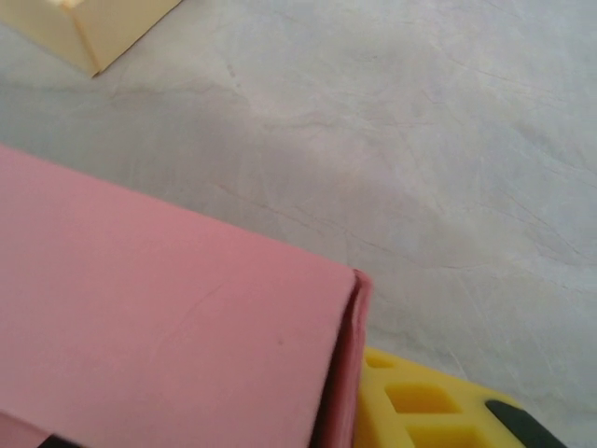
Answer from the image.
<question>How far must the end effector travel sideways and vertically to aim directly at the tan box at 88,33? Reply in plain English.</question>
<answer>0.106 meters left and 0.079 meters up, then it's aligned.</answer>
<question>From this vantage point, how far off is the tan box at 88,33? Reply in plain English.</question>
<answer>0.182 meters.</answer>
